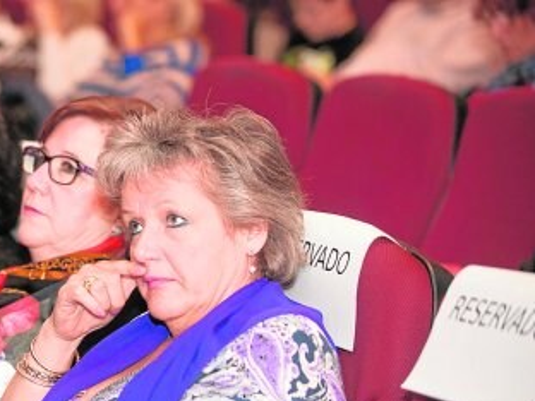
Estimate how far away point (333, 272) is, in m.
3.61
